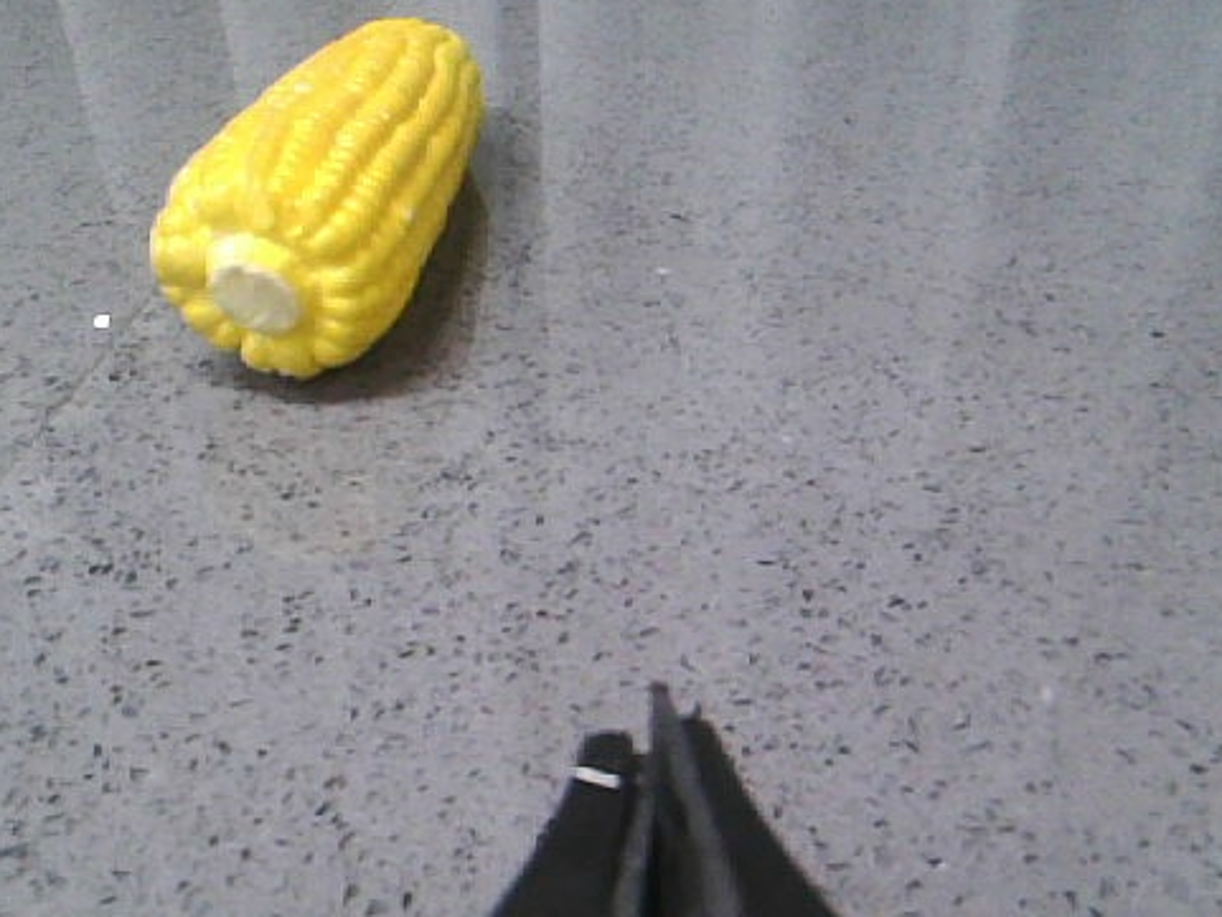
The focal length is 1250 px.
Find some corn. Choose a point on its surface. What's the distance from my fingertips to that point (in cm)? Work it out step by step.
Where the fingertips would meet: at (664, 824), depth ≈ 11.7 cm
Corn: at (293, 237), depth ≈ 24.2 cm
Forward = object depth − fingertip depth = 24.2 − 11.7 = 12.5 cm
Right of the fingertips ≈ -6.8 cm
Down from the fingertips ≈ -7.9 cm
Straight-line distance = √(forward² + right² + down²) = √(12.5² + (-6.8)² + (-7.9)²) = 16.3 cm
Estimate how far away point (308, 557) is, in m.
0.220
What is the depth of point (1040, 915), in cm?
16.4
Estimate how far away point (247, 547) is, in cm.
22.2
